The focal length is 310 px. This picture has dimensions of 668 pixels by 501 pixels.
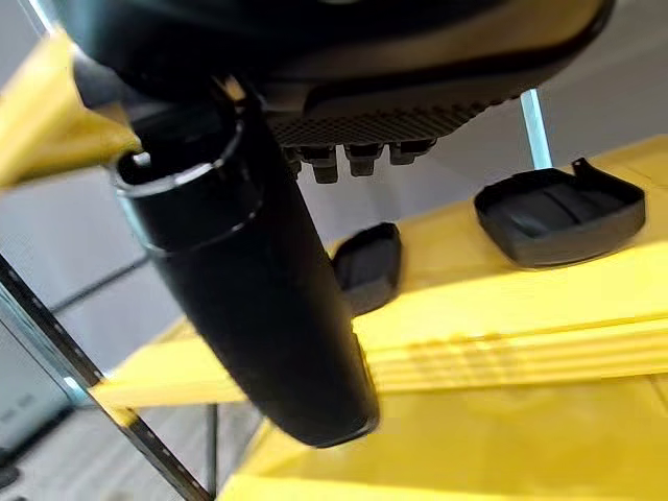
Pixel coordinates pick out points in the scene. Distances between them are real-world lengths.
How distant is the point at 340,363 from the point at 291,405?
0.015m

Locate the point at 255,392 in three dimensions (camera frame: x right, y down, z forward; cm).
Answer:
(-1.8, 3.1, 7.2)

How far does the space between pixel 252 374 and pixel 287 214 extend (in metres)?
0.035

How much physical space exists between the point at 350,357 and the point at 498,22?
0.070m

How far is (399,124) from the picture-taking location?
0.229ft

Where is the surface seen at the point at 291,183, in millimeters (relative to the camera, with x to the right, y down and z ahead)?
(-9, -16, 65)

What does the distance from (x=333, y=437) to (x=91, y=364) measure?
686 millimetres

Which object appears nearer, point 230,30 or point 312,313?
point 230,30

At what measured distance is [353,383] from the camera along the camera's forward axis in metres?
0.079

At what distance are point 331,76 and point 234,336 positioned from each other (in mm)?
51

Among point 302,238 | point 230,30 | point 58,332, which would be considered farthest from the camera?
point 58,332

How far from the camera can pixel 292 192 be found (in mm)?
65

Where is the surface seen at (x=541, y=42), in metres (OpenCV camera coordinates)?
(0.031, -0.032, 0.047)

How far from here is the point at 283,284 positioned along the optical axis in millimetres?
64

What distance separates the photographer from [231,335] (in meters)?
0.063

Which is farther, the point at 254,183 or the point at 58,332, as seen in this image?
the point at 58,332

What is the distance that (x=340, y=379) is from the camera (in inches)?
2.99

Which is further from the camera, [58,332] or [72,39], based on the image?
[58,332]

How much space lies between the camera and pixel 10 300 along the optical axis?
51.0cm

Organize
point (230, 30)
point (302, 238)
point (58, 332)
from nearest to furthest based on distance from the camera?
point (230, 30)
point (302, 238)
point (58, 332)

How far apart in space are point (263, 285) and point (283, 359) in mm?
18

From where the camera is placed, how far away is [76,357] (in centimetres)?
56.0

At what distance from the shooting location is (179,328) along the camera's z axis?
24.11 inches
